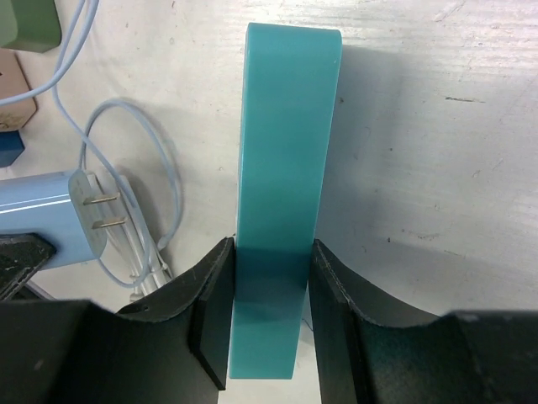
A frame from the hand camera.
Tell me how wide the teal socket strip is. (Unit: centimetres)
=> 3.0 centimetres
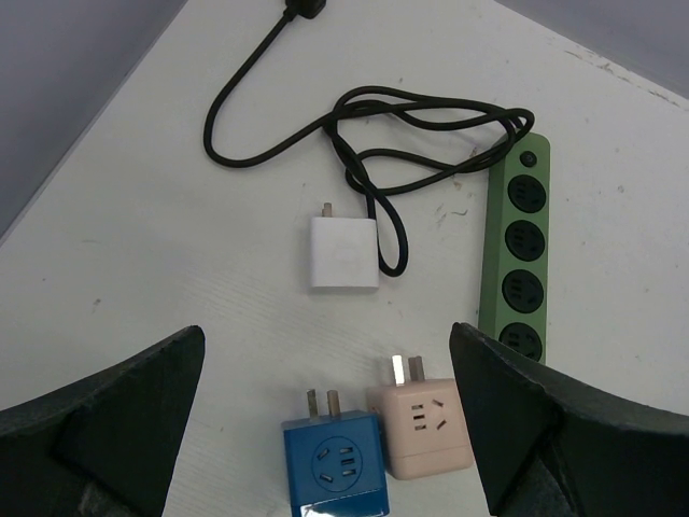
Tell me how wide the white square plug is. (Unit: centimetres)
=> 5.1 centimetres
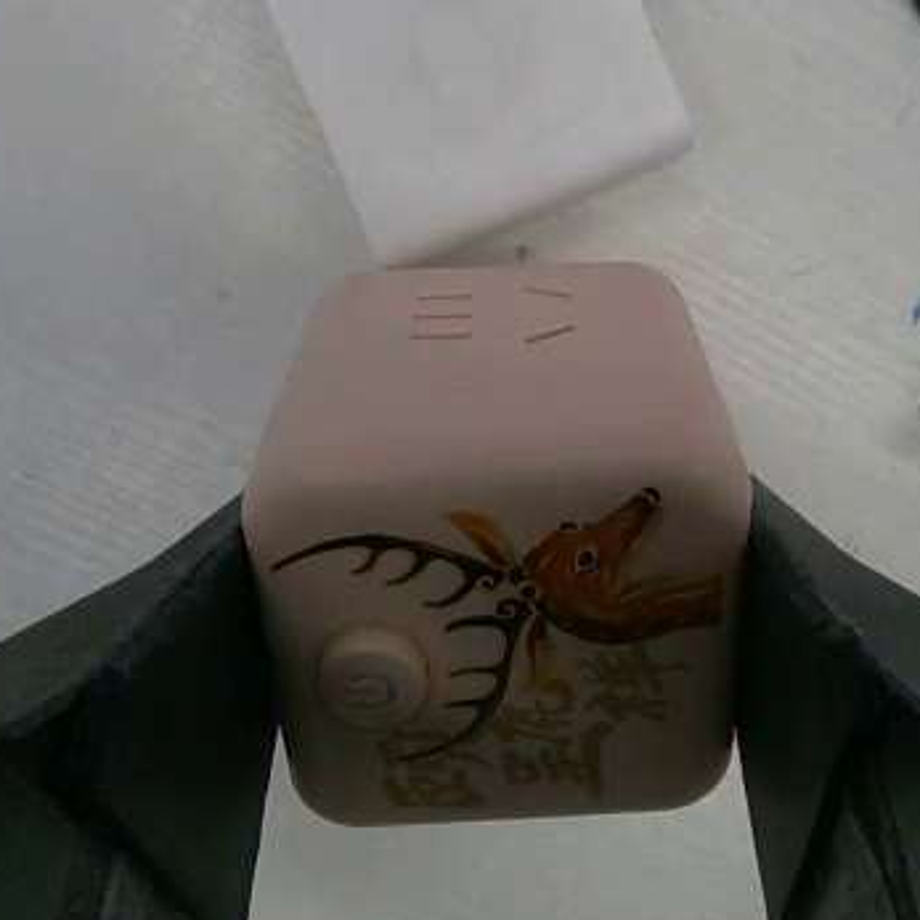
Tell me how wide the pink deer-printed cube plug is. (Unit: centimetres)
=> 5.3 centimetres
